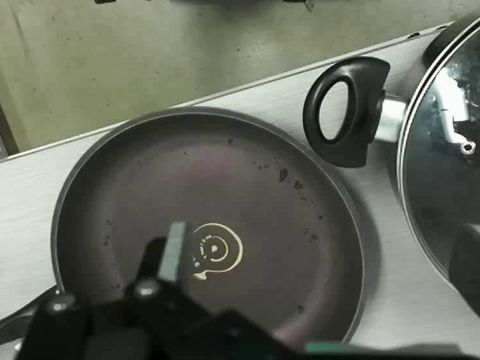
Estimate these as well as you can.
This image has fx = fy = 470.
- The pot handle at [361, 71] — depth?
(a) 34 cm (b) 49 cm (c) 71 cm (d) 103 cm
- (a)
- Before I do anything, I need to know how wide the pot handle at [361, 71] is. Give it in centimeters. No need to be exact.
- 6 cm
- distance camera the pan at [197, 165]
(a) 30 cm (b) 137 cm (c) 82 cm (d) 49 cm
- (d)
